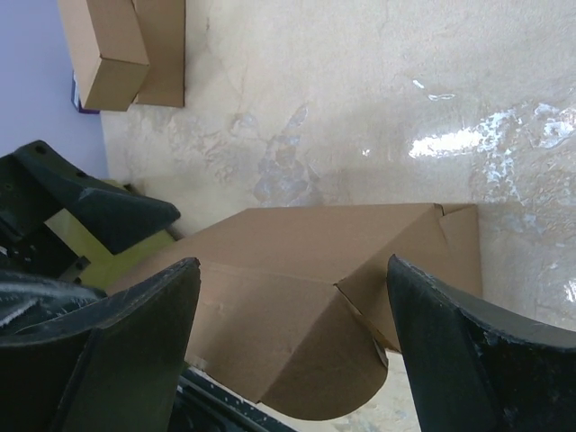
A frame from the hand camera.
Where is the box at pixel 109,56 left-right relative to the gripper fingers, and how far? A rough figure will do. left: 188 mm
From where this photo was taken, how far away is the box at pixel 109,56? A rough figure will do. about 356 mm
